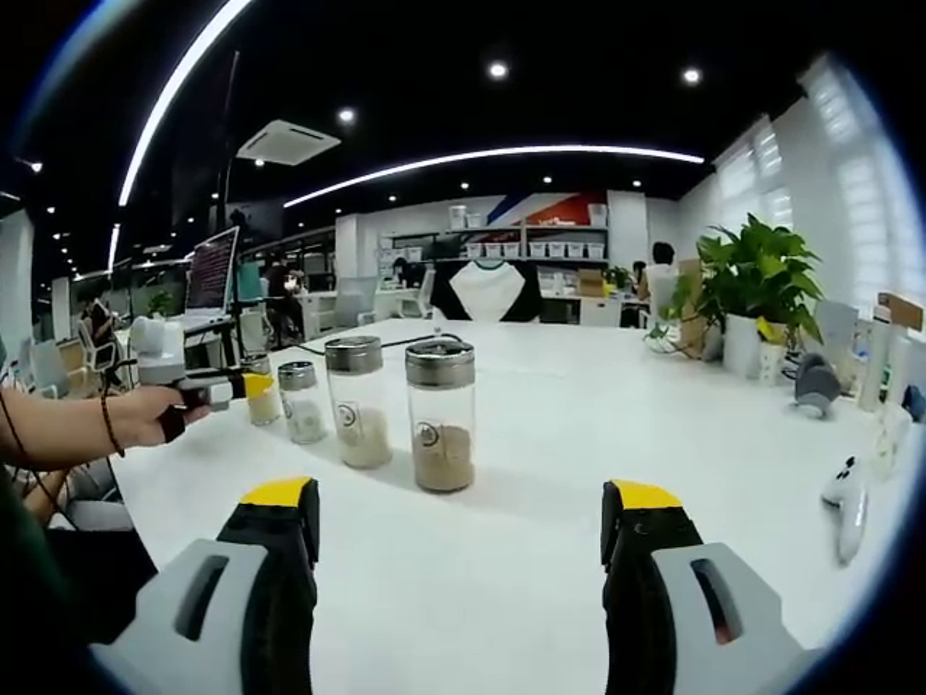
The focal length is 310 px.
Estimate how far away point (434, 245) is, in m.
3.82
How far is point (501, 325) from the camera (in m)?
1.11
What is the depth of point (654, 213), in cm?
412.3
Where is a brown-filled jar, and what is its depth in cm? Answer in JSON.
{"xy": [440, 414], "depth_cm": 22.2}
